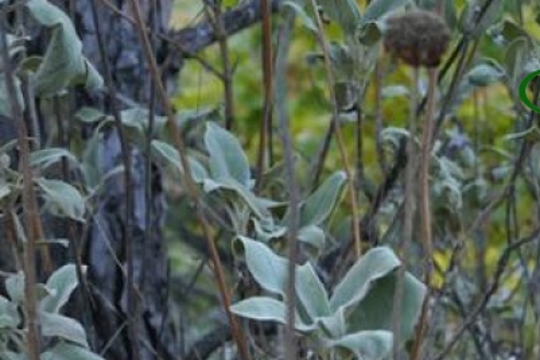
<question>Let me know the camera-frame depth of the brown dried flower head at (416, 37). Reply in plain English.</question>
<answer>The camera sees the brown dried flower head at (416, 37) at a depth of 138cm.</answer>
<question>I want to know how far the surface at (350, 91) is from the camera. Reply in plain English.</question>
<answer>The distance from the camera to the surface at (350, 91) is 204cm.</answer>
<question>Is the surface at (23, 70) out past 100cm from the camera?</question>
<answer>Yes.</answer>
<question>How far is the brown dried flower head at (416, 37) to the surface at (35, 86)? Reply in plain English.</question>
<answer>distance from the brown dried flower head at (416, 37) to the surface at (35, 86) is roughly 52cm</answer>
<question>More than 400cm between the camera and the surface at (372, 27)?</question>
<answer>No.</answer>
